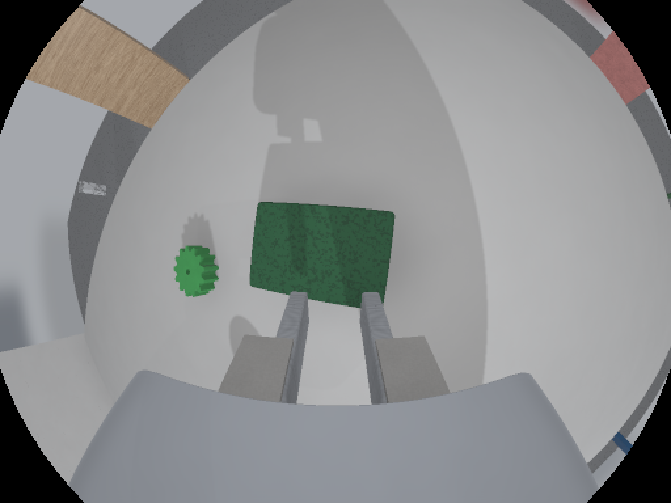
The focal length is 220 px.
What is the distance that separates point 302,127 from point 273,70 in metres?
0.095

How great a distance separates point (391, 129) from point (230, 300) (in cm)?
19.8

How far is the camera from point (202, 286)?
16.9 cm

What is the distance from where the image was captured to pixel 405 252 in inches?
5.82

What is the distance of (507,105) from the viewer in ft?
0.403

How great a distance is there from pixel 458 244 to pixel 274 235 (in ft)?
0.407

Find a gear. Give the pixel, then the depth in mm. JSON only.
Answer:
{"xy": [195, 270], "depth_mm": 166}

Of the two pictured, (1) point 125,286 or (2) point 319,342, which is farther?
(1) point 125,286

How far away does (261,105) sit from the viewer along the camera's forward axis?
17.3 centimetres

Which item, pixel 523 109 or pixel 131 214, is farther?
pixel 131 214

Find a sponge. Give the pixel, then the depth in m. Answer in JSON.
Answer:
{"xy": [321, 250], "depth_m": 0.125}

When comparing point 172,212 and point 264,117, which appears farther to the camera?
point 172,212

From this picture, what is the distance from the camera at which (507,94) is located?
12.2cm

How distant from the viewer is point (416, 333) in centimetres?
14.6

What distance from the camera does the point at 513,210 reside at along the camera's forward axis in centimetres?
12.8

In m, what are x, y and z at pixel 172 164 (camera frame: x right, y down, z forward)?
(-0.196, -0.105, 0.201)

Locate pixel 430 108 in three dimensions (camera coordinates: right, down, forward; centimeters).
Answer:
(7.6, -11.5, 14.0)

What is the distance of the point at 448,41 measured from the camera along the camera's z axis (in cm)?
13.0

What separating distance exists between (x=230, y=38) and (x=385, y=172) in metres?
2.158
